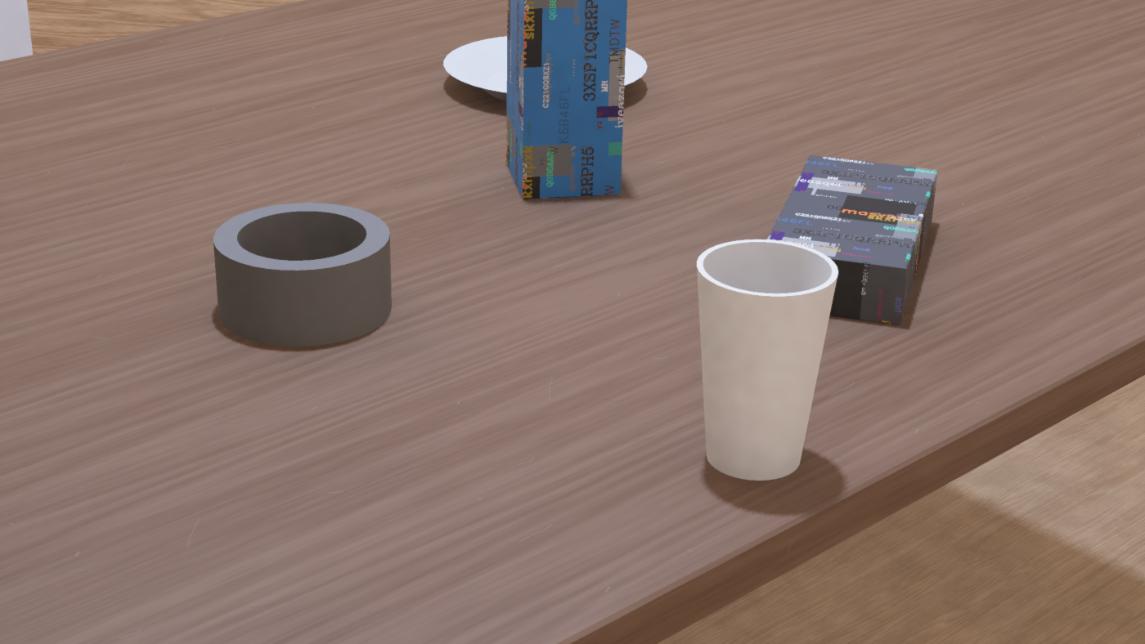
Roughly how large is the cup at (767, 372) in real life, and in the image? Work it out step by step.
Physical size: about 12.2 cm
Edges: (767, 240), (767, 480)
Apparent size = 480 - 240 = 240 px
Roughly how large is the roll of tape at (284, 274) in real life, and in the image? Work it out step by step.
Physical size: about 10.1 cm
Edges: (216, 277), (390, 271)
Apparent size = sqrt((390 - 216)^2 + (277 - 271)^2) = 174 px
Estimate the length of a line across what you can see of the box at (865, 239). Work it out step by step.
Physical size: about 9.4 cm
Edges: (773, 227), (923, 248)
Apparent size = sqrt((923 - 773)^2 + (248 - 227)^2) = 151 px
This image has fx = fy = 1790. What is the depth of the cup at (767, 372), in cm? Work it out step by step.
Distance from the camera = focal length * physical size / apparent size = 1790 * 12.2 / 240 = 91.0 cm
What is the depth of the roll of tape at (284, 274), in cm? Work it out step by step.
Distance from the camera = focal length * physical size / apparent size = 1790 * 10.1 / 174 = 103.9 cm
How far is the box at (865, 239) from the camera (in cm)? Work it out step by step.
Distance from the camera = focal length * physical size / apparent size = 1790 * 9.4 / 151 = 111.4 cm
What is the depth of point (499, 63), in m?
1.51
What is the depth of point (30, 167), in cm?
128.7
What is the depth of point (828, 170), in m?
1.21
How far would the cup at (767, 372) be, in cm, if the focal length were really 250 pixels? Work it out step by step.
Distance from the camera = focal length * physical size / apparent size = 250 * 12.2 / 240 = 12.7 cm
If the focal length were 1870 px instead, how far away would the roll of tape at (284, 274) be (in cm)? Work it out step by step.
Distance from the camera = focal length * physical size / apparent size = 1870 * 10.1 / 174 = 108.5 cm
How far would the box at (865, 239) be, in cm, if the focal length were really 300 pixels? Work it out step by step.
Distance from the camera = focal length * physical size / apparent size = 300 * 9.4 / 151 = 18.7 cm
